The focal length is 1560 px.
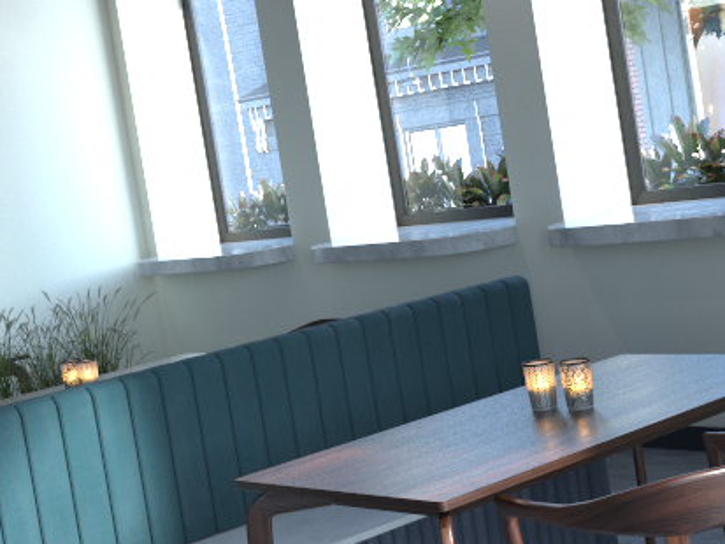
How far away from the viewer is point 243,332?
346 inches

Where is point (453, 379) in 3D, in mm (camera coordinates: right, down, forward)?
(294, 349, 5066)

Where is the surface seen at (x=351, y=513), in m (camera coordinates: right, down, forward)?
(-0.03, 0.69, 4.44)

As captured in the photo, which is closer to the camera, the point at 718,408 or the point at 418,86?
the point at 718,408

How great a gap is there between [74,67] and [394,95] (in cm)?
205

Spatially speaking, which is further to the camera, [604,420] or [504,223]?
[504,223]

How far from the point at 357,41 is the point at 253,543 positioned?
16.3 feet

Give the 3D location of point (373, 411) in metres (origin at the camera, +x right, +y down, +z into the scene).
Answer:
(0.03, 0.43, 4.83)

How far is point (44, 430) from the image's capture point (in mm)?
4066

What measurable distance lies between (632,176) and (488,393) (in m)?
2.32

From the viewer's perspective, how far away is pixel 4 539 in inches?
157

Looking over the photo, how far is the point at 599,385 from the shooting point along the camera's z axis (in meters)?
4.15

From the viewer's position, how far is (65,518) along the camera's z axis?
13.4 feet

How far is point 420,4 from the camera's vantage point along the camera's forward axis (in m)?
8.00

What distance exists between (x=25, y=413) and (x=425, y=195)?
14.5 feet

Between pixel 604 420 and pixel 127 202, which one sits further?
pixel 127 202

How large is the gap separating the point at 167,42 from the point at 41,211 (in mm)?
1335

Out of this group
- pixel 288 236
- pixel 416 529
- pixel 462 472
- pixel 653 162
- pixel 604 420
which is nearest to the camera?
pixel 462 472

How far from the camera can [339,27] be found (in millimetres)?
8179

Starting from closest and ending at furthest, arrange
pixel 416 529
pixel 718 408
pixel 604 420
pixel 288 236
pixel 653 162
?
pixel 604 420, pixel 718 408, pixel 416 529, pixel 653 162, pixel 288 236

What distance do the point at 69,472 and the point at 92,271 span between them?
5.08m

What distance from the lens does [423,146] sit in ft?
26.8

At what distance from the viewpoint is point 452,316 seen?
5.07m
